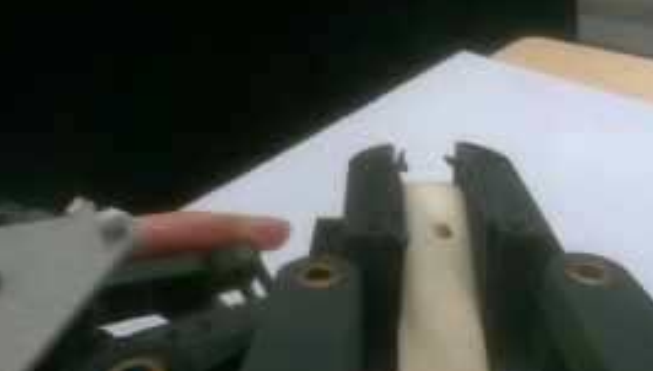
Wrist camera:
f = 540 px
> Quick one: point (116, 300) or point (231, 141), which is farther out from the camera?
Point (231, 141)
> Q: distance between point (168, 300) and point (597, 20)? No need to be exact. Don't use digits.
Two hundred eighteen centimetres
> For this image, determine the depth of point (597, 20). No need to be exact. Don't use digits.
One hundred ninety-four centimetres
> Out of point (123, 278) and point (484, 30), which is closer in?
Point (123, 278)
> Find which of point (168, 300) and point (347, 315) lies farther from the camera.
Point (168, 300)
